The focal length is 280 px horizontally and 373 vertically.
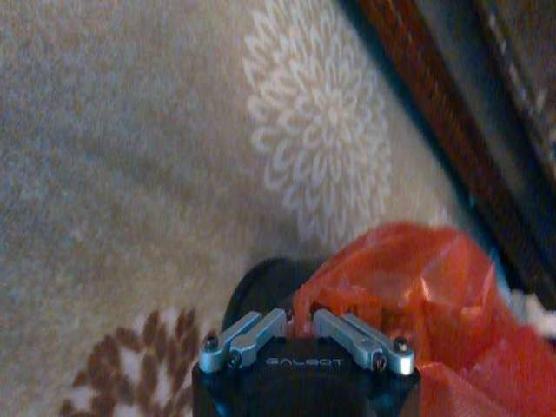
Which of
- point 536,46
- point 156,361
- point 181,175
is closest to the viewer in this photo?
point 156,361

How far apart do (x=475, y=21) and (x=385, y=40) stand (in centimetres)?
16.8

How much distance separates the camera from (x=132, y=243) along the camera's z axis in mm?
345

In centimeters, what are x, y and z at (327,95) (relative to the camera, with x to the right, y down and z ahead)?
(9.6, -18.8, 60.9)

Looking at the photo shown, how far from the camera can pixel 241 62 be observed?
48.1cm

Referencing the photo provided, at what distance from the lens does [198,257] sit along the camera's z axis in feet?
1.301

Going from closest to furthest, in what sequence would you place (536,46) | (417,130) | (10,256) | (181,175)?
(10,256) → (181,175) → (536,46) → (417,130)

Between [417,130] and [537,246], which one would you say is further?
[537,246]

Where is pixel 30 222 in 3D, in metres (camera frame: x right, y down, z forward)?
(-0.259, 0.009, 0.287)

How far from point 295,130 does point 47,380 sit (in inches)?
17.43

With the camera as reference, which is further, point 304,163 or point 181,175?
point 304,163

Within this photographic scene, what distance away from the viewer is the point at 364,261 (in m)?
0.206

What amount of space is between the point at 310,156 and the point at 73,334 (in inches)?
16.57

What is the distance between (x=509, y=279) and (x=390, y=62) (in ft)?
2.942

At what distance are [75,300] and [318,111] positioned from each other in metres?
0.471

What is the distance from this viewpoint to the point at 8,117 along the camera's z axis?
28.4 centimetres

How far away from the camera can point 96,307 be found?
0.315 meters

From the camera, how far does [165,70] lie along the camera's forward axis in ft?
1.308

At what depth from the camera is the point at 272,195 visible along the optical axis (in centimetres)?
48.9

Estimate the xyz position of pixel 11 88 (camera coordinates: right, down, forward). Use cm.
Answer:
(-27.8, -9.5, 28.8)

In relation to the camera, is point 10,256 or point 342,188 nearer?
point 10,256

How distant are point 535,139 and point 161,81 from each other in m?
0.721

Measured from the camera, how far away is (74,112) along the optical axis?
0.323 m
